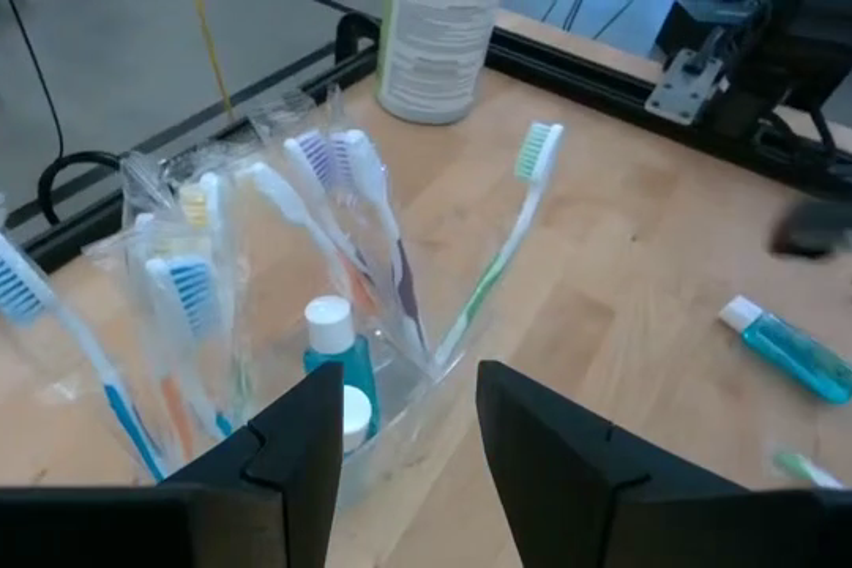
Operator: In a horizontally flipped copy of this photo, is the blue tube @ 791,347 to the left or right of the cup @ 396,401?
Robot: Left
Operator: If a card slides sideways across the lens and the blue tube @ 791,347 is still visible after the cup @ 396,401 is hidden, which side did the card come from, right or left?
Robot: Left
